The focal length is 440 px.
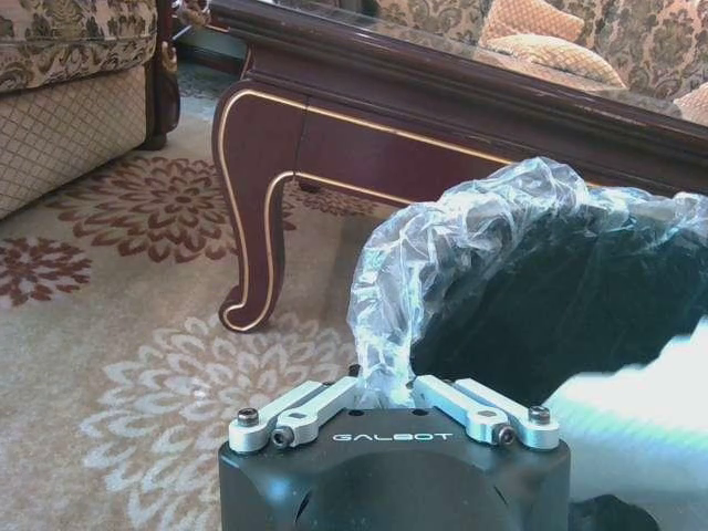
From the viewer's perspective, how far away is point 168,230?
1.002m

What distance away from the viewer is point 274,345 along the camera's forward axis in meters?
0.773

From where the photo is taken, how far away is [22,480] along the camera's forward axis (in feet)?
1.624

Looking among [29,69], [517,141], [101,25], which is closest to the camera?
[517,141]

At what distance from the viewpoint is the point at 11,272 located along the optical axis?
30.19 inches

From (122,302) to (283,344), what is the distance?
0.977 ft

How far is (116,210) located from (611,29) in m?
2.296

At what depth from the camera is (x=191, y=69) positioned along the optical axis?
2.416 metres

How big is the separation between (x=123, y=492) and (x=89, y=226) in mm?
642

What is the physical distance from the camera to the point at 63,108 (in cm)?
88.9

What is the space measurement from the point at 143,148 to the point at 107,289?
0.696m

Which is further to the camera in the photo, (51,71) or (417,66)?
(51,71)

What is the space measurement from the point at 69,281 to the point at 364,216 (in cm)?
79.5

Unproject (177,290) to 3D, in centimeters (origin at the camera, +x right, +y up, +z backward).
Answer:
(-34.4, -3.5, -83.7)

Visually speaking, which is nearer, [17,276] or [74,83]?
[17,276]

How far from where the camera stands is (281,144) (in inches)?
23.50

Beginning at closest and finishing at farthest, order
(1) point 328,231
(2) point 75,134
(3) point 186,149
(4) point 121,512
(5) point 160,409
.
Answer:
1. (4) point 121,512
2. (5) point 160,409
3. (2) point 75,134
4. (1) point 328,231
5. (3) point 186,149

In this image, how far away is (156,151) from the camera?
1.353 m

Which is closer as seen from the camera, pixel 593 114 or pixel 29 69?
pixel 593 114

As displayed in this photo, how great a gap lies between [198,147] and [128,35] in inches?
21.36

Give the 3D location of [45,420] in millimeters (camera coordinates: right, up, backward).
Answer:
(-403, -193, -559)

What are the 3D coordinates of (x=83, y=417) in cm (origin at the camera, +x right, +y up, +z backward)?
(-36.4, -19.5, -57.6)

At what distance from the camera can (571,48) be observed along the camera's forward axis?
1.639 meters
